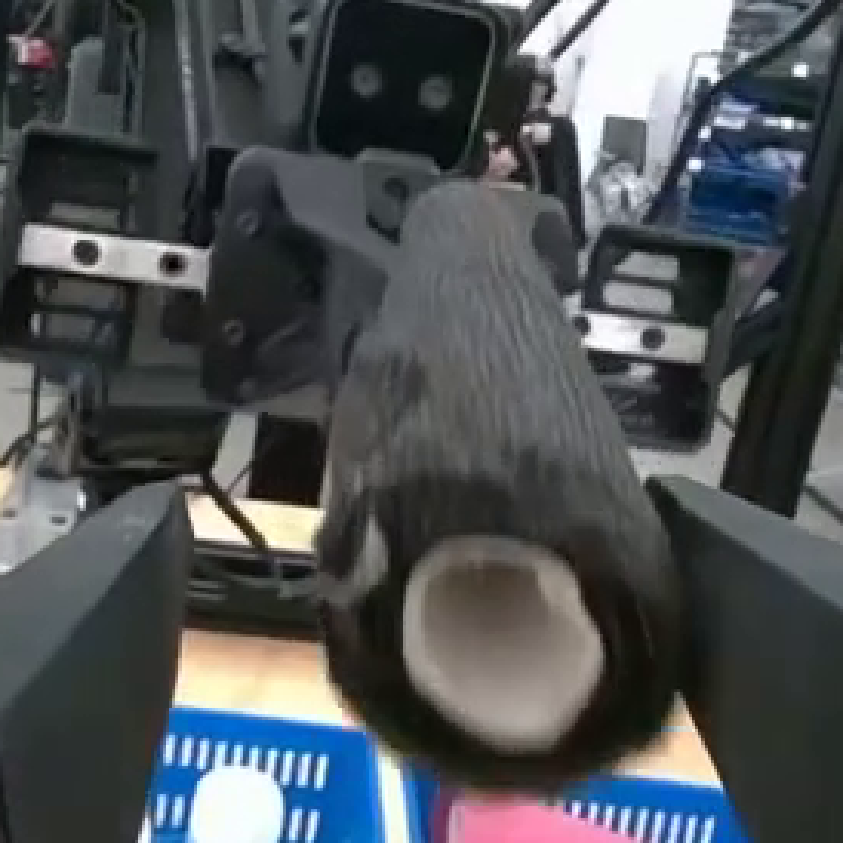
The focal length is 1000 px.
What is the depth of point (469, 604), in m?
0.088
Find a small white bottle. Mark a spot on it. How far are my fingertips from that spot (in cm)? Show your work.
Where the fingertips would meet: at (417, 510), depth ≈ 11.0 cm
Small white bottle: at (235, 816), depth ≈ 35.0 cm
Forward = object depth - fingertip depth = 35.0 - 11.0 = 24.0 cm
Right of the fingertips ≈ -4.2 cm
Down from the fingertips ≈ 15.1 cm
Total distance = √(forward² + right² + down²) = √(24.0² + (-4.2)² + 15.1²) = 28.7 cm
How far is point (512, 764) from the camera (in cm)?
9.0
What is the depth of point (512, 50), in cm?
26.4
